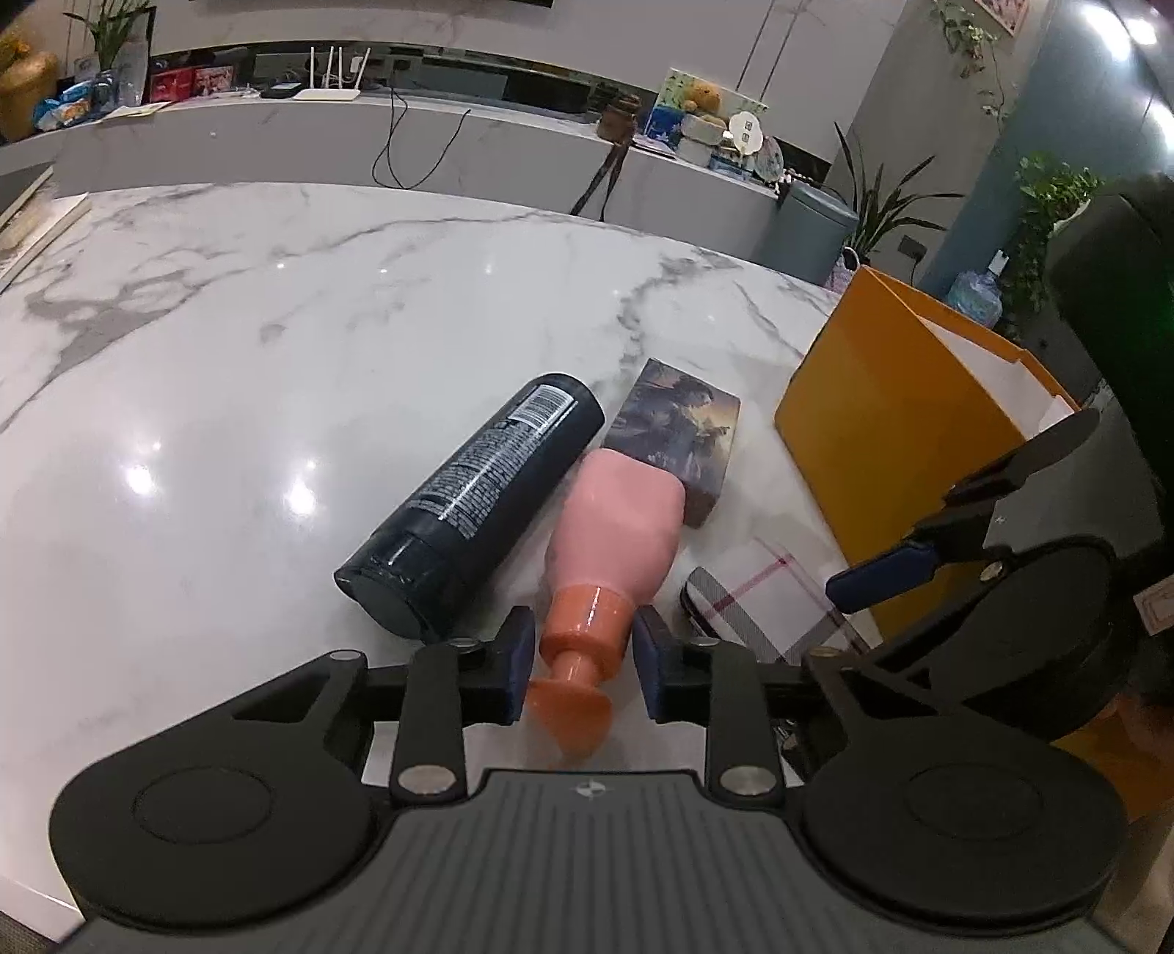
From this photo, how wide is the dark cylindrical bottle at column 478, row 500? Measure in cm. Return JSON.

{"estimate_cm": 3.8}

Which one's nearer, the plaid case or the marble table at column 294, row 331? Return JSON.

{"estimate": "plaid case"}

the depth at the low cabinet? Measure in cm. Return JSON.

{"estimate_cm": 123.6}

Which is the closer of the two, the pink pump bottle at column 624, row 514 or the picture-printed box at column 683, row 434? Return JSON.

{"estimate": "pink pump bottle"}

From the plaid case at column 756, row 595, how far is the tall orange box at column 866, row 441? Measure in cm. Return JSON.

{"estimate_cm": 11.2}

